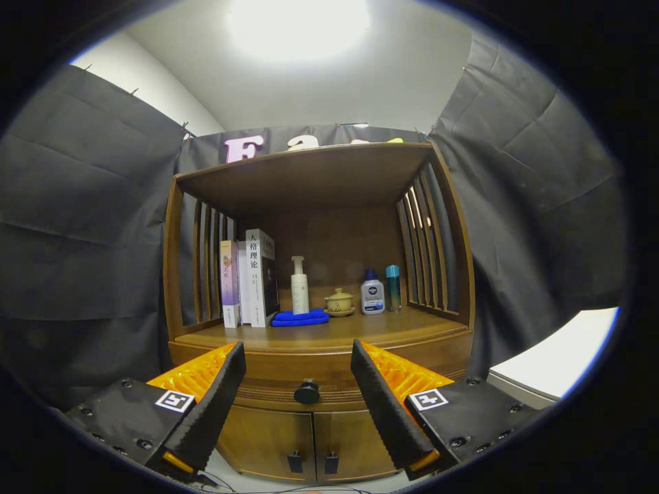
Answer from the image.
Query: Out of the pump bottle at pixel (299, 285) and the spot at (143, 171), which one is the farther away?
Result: spot at (143, 171)
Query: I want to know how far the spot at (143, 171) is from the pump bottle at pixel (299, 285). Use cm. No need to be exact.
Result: 106
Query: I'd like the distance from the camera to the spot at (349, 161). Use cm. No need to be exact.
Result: 42
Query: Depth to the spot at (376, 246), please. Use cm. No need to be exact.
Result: 70
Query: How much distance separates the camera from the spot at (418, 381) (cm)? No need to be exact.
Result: 9
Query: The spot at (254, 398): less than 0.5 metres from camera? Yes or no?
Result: Yes
